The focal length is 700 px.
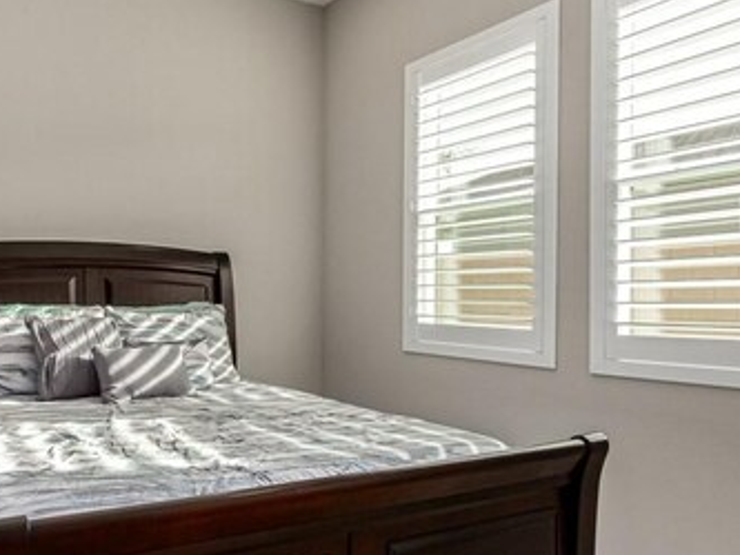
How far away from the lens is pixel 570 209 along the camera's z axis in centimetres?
302

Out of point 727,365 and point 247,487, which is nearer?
point 247,487

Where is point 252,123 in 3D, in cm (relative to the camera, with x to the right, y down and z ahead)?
(-74, -95, 422)

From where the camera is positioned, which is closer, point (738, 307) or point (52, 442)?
point (52, 442)

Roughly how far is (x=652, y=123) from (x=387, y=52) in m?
1.70

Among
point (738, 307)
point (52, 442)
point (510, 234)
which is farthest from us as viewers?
point (510, 234)

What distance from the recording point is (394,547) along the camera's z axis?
1.63 m

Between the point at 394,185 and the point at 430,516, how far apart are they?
8.23 ft

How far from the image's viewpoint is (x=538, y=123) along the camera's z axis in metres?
3.16

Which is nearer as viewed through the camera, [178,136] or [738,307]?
[738,307]

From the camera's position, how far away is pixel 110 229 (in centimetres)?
363

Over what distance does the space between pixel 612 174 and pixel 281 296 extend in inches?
84.5

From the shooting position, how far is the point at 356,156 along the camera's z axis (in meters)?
4.25

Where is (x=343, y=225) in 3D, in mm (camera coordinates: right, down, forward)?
(-187, -323, 4355)

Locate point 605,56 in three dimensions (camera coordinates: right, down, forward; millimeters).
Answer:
(882, -855, 2894)

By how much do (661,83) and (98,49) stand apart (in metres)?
2.71

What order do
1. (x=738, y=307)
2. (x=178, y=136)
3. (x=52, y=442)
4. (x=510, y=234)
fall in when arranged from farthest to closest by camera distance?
(x=178, y=136) > (x=510, y=234) > (x=738, y=307) > (x=52, y=442)

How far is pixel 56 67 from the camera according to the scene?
346 cm

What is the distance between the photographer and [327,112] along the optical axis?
178 inches

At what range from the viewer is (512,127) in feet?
10.8

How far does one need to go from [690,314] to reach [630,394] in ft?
1.25

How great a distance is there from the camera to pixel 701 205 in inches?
103

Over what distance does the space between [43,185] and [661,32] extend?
284 cm
